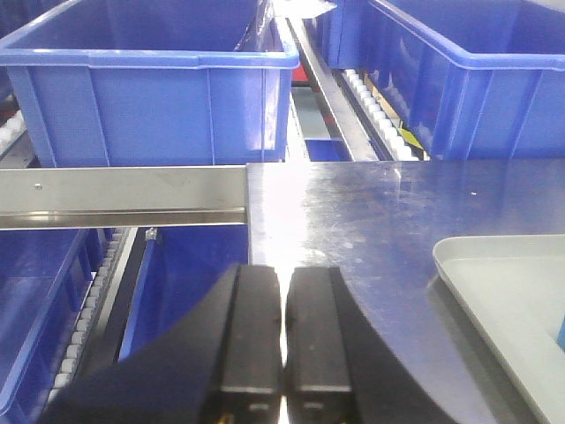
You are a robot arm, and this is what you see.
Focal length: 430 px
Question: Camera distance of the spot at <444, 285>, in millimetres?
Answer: 354 mm.

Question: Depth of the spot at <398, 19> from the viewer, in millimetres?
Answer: 677 mm.

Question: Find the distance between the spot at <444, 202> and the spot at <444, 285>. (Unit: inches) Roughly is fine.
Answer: 7 in.

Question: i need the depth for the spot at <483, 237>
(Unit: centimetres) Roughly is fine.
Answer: 38 cm.

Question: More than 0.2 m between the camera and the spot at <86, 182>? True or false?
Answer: True.

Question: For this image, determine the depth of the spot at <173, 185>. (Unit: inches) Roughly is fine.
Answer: 23 in.

